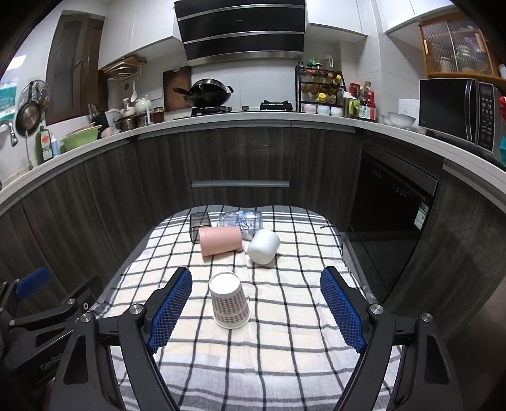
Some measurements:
Measured across, the pink plastic tumbler at pixel (220, 241) comes to 6.9 centimetres.
At full length, the pink plastic tumbler at pixel (220, 241) measures close to 10.7 centimetres.
In this photo, of the checked brown-and-white paper cup at pixel (229, 303) and the pink plastic tumbler at pixel (220, 241), the more distant one is the pink plastic tumbler.
The range from the camera to the plaid-clothed bench at pixel (284, 347) is 27.3 centimetres.
